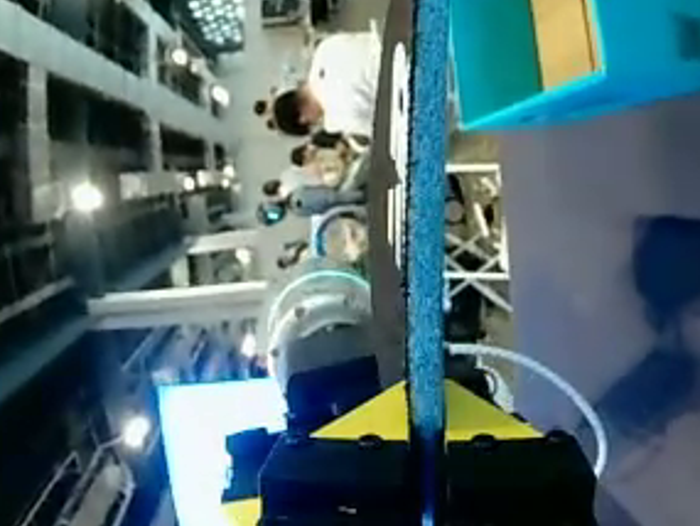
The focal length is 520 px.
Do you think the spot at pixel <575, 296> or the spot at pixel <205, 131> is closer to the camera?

It looks like the spot at pixel <575, 296> is nearer.

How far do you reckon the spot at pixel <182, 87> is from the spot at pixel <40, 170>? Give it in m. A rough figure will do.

Straight line: 2.6 m.

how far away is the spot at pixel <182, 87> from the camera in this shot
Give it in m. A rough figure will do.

The camera is 7.1 m from the spot at pixel <182, 87>.

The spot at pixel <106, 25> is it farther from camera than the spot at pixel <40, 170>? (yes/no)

Yes.

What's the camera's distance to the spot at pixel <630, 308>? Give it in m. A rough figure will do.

0.6 m.

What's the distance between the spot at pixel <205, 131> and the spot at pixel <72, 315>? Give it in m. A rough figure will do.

Looks like 3.3 m.

